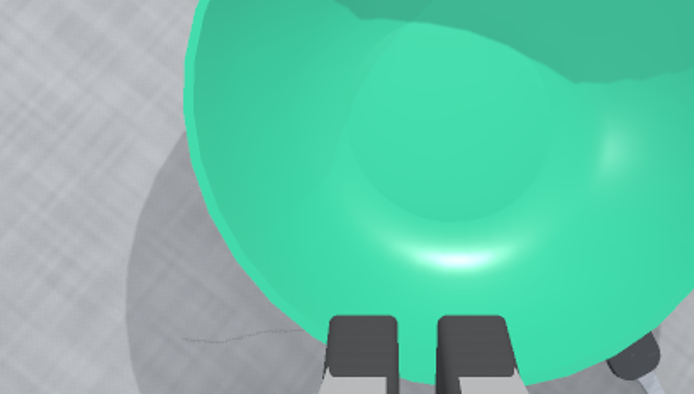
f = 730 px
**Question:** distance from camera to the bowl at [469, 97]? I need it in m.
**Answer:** Roughly 0.276 m.

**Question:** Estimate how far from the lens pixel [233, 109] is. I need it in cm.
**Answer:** I'd estimate 24.2 cm.

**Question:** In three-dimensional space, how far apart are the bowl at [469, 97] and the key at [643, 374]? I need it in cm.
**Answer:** Around 12.1 cm, point to point.

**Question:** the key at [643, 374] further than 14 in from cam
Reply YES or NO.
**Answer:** NO

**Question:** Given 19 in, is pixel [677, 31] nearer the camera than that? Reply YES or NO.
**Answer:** YES

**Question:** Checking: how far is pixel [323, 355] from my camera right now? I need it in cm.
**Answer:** About 26.7 cm.

